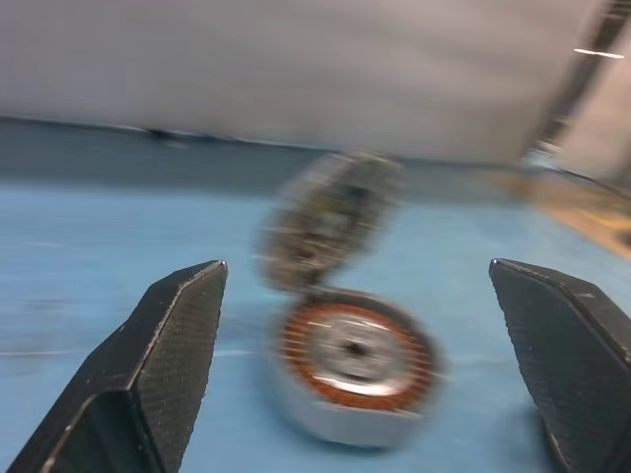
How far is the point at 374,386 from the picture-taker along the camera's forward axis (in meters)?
0.172

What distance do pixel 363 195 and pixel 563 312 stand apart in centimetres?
12.7

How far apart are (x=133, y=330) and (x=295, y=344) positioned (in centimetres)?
12.2

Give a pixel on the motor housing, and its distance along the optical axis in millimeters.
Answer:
[353, 367], 178 millimeters

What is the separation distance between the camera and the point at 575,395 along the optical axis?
0.070 metres

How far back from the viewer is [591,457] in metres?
0.065

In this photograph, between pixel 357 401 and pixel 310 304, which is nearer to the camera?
pixel 357 401

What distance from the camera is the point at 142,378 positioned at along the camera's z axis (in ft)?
0.200

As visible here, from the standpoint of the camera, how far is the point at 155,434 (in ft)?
0.209

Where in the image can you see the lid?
[331,218]

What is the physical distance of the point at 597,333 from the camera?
0.216 ft

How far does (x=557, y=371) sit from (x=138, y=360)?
76 mm

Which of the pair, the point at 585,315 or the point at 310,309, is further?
the point at 310,309

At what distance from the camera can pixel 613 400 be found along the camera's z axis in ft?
0.204

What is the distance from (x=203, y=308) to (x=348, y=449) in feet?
0.395

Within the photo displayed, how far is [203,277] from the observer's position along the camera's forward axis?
8.9cm

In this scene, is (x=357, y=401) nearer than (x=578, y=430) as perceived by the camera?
No

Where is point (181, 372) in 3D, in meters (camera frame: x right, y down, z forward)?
(-0.026, 0.025, 0.074)

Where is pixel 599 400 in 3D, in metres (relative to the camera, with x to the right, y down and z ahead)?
(0.046, 0.026, 0.064)
